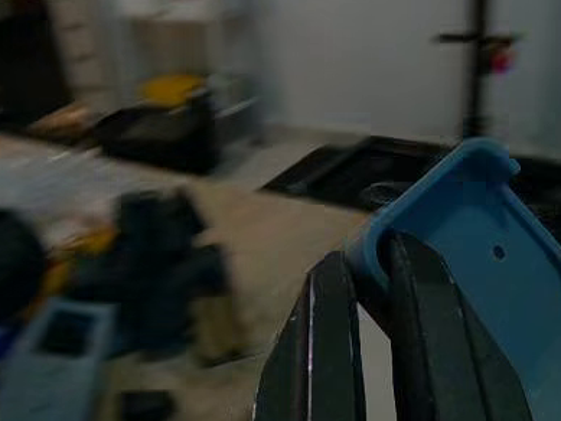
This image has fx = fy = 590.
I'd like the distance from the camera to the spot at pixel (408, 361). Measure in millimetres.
75

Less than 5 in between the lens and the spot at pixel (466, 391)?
Yes

